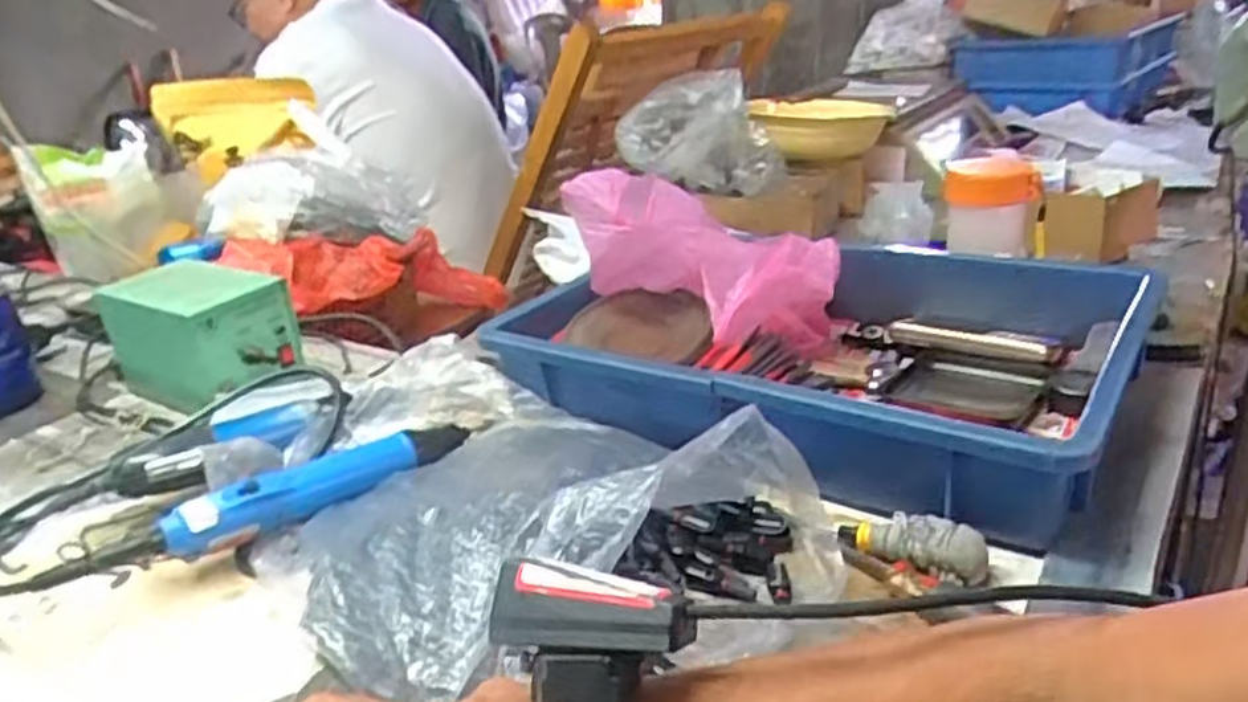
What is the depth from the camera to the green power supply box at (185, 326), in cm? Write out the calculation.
Opposite edges: (116, 360), (291, 296)
Actual size across the line of sight ≈ 16.2 cm
Apparent size = √((291 - 116)² + (360 - 296)²) = 186 px
Focal length ≈ 920 px
Distance from the camera = focal length · actual size / apparent size = 920 · 16.2 / 186 = 80.1 cm
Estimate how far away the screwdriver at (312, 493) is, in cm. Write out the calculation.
Opposite edges: (161, 539), (468, 432)
Actual size across the line of sight ≈ 21.2 cm
Apparent size = √((468 - 161)² + (539 - 432)²) = 325 px
Distance from the camera = focal length · actual size / apparent size = 920 · 21.2 / 325 = 60.0 cm
